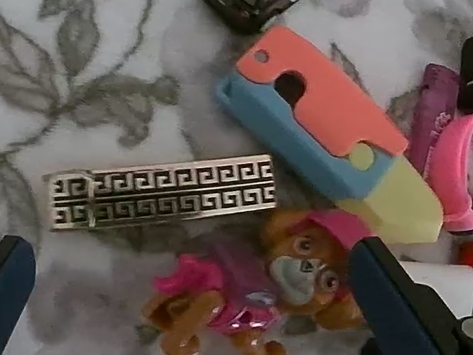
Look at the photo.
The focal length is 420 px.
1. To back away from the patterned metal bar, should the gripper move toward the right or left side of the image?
Right.
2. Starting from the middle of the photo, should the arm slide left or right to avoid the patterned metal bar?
Right.
